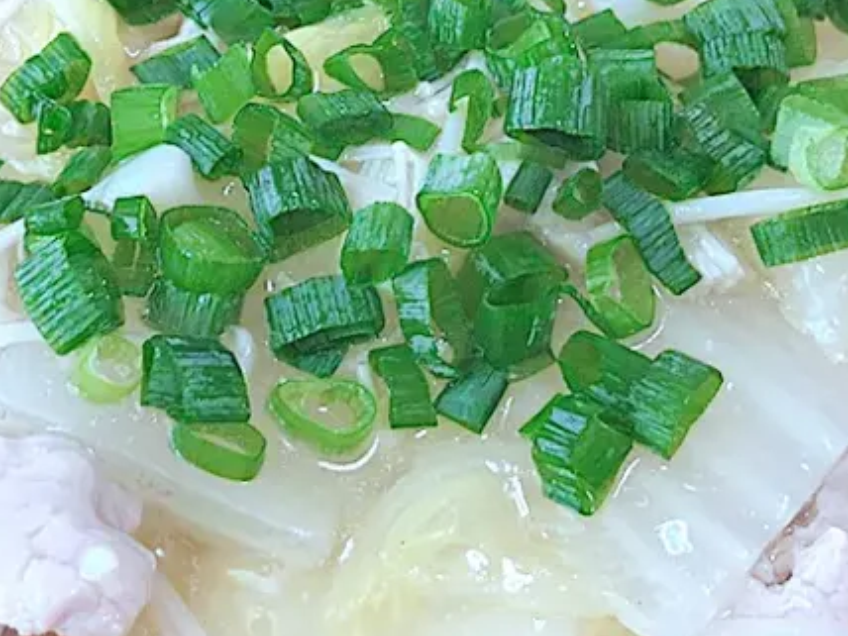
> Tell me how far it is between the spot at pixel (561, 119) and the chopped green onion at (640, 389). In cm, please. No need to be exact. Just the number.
4
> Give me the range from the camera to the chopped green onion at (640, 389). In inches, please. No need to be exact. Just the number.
11
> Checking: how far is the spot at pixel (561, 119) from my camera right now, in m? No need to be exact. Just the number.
0.31
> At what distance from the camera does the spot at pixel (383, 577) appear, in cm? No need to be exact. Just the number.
29
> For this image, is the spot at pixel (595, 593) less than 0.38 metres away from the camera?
Yes.
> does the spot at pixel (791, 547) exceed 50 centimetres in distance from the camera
No.
